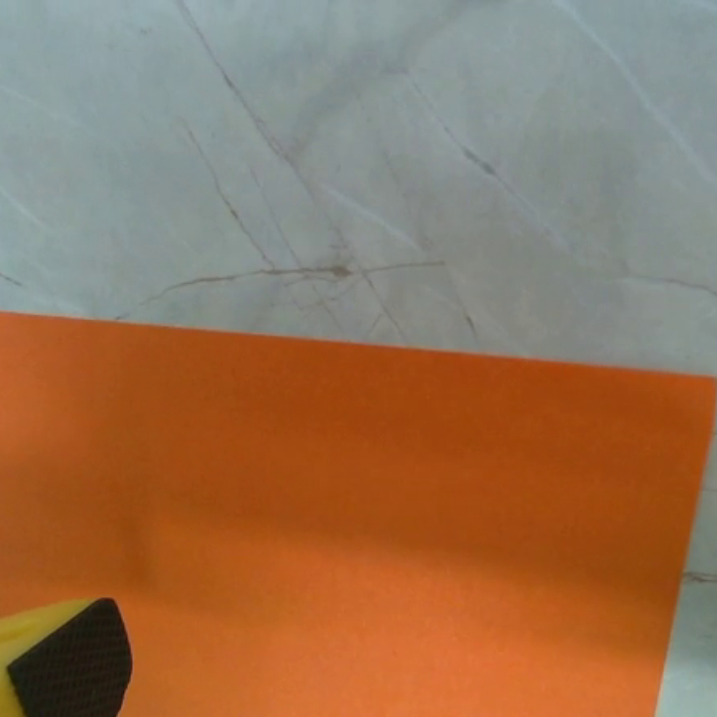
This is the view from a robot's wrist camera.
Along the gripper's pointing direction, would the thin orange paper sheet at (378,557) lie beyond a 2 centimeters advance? No
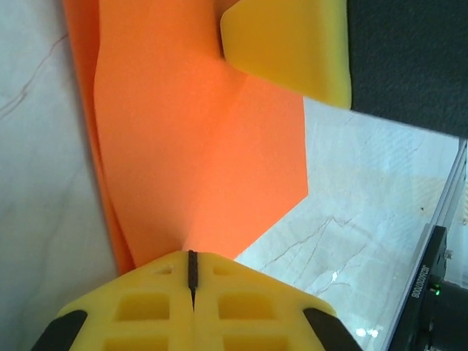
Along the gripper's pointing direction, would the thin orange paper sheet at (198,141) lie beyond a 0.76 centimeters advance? Yes
